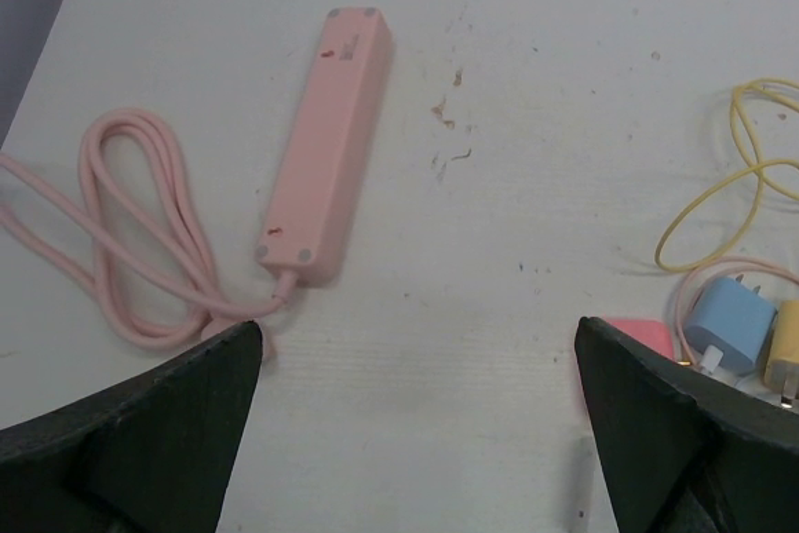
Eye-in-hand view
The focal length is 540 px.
Query: If a finger tracing straight across the picture must touch the pink power strip at x=307, y=223 before the blue charger plug at x=730, y=322, does it start from the right or left?
[A] left
[B] right
Result: A
Query: Plotting raw top-origin pixel (x, y) centers on a standard y-up chart, which point sits nearer the chart's bottom, the pink power strip at x=307, y=223 or the yellow plug at x=796, y=357?
[A] the pink power strip
[B] the yellow plug
Result: A
Query: If a marble started at the yellow plug at x=796, y=357 and rolled straight toward the left edge of the photo, would it cross the photo's centre line?
[A] yes
[B] no
Result: A
Query: Because of the blue charger plug at x=730, y=322, which side of the frame is the risky lane, left or right?
[A] left
[B] right
Result: B
Query: If the yellow plug at x=796, y=357 tows the pink power strip at x=307, y=223 behind it, which way is the pair heading in the image, right or left?
[A] left
[B] right
Result: B
